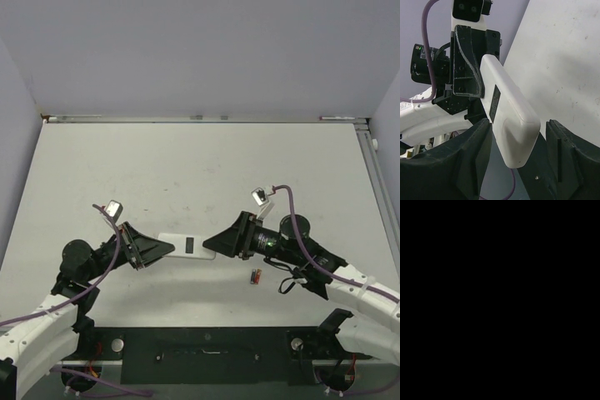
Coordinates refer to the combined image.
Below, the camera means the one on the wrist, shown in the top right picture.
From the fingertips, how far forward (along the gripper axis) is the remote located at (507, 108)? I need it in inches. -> 0.3
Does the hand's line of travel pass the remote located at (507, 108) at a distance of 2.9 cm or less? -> yes
